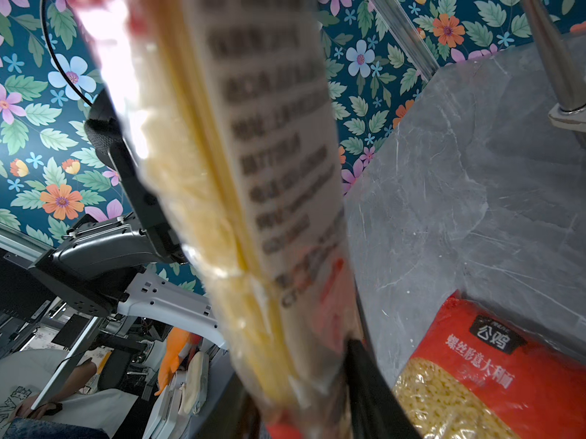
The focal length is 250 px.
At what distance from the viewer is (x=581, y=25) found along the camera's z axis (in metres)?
0.408

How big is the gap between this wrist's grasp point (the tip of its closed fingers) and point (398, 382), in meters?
0.277

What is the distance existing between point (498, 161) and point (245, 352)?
19.42 inches

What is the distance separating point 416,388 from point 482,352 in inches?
3.15

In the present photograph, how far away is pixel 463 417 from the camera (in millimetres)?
226

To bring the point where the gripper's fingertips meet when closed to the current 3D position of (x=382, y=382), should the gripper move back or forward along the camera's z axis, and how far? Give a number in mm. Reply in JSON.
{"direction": "back", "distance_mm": 31}

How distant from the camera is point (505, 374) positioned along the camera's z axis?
0.218 m

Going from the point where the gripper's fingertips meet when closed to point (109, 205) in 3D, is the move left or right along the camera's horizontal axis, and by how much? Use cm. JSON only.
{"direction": "left", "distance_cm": 48.0}

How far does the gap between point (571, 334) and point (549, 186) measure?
0.587 ft

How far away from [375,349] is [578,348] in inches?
9.03

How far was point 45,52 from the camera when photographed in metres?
0.537

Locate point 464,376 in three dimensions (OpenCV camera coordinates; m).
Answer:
(0.170, 0.146, 0.244)

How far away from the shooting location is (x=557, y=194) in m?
0.304

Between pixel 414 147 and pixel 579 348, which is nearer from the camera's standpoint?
pixel 579 348

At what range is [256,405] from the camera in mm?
66

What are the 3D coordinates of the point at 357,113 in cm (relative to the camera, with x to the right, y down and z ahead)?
(19.6, -29.9, 73.3)

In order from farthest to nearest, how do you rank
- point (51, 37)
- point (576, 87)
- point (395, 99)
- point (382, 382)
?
point (395, 99) → point (51, 37) → point (576, 87) → point (382, 382)

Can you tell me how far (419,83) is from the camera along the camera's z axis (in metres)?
0.743

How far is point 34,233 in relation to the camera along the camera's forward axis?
2.076 ft

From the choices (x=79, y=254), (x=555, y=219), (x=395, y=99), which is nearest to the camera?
(x=555, y=219)

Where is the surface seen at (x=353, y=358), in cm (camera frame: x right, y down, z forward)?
(1.8, 3.8, 7.3)

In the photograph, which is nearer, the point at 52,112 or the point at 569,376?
the point at 569,376

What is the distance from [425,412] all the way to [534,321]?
0.152 m

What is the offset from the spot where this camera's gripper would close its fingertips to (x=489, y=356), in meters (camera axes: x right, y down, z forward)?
(0.188, 0.076, 0.141)

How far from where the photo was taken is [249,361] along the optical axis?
0.062m

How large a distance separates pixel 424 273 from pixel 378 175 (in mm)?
316

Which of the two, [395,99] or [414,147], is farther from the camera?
[395,99]
